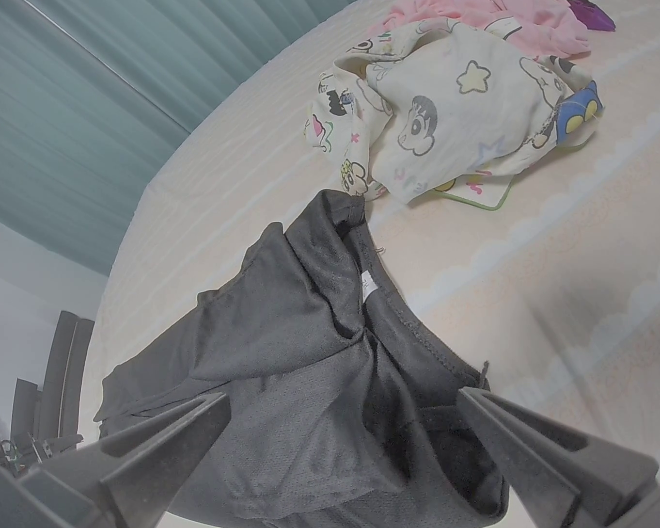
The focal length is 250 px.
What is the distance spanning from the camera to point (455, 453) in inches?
3.50

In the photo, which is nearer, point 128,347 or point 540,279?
point 540,279

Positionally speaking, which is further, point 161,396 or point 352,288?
point 161,396

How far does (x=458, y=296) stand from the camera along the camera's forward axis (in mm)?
137

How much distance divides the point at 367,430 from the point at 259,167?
36.5 centimetres

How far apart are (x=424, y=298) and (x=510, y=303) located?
50mm

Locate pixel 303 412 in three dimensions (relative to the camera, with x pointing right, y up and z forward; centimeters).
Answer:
(-1.7, -9.1, 13.9)

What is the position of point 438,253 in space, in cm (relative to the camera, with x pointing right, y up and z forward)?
(7.1, 0.7, 15.6)

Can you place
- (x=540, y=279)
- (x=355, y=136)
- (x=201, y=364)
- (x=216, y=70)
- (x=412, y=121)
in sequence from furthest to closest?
(x=216, y=70) → (x=201, y=364) → (x=355, y=136) → (x=412, y=121) → (x=540, y=279)

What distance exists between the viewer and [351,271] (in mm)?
172

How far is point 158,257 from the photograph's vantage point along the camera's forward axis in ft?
1.532

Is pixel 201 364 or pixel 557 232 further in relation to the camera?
pixel 201 364

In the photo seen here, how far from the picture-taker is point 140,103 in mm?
1102

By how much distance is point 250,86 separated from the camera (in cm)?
80.5

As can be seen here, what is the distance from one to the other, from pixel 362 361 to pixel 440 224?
0.105 metres

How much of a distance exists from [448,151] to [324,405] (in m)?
0.166

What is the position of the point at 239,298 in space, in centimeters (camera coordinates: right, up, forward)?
(-8.1, -3.0, 21.7)

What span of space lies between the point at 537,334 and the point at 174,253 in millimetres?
505

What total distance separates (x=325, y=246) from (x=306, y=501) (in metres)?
0.160

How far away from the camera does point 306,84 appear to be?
0.443m

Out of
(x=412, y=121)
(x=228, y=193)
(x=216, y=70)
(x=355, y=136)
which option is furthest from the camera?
(x=216, y=70)

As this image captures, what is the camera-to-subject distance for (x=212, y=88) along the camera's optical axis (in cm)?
119.7

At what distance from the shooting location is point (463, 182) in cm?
15.6
